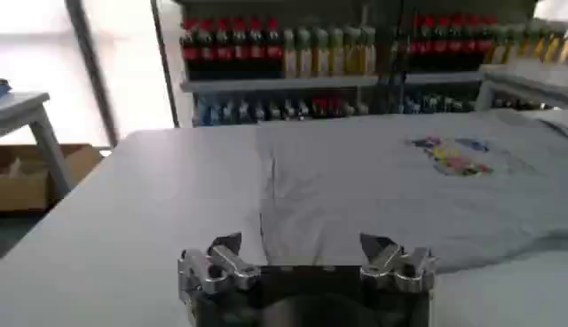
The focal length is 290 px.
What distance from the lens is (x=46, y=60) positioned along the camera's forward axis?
1.761 meters

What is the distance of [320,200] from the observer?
372 mm

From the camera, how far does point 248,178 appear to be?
0.425 meters

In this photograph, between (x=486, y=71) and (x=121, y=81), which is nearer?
(x=486, y=71)

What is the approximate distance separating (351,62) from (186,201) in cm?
116.6

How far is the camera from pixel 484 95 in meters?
1.245

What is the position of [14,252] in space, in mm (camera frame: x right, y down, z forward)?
(-277, 87, 298)

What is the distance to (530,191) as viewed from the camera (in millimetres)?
380

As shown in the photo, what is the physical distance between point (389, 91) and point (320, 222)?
111.7 centimetres

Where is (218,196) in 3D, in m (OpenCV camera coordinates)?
(-0.086, 0.038, 0.384)

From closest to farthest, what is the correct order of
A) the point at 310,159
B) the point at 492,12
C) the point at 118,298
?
the point at 118,298 → the point at 310,159 → the point at 492,12

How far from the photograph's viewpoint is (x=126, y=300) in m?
0.246

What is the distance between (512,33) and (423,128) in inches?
47.27

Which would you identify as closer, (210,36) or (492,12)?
(210,36)

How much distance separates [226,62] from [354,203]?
110.0cm

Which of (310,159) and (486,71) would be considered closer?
(310,159)

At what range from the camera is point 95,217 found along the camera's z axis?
0.347m

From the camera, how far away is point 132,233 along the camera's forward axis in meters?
0.322

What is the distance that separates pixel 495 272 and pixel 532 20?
74.91 inches

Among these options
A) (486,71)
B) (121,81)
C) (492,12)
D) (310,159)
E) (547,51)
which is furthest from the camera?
(121,81)

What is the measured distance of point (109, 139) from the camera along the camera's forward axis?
1975mm

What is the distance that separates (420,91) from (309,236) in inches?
60.00

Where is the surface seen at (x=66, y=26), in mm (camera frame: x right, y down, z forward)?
(-1269, -819, 1685)
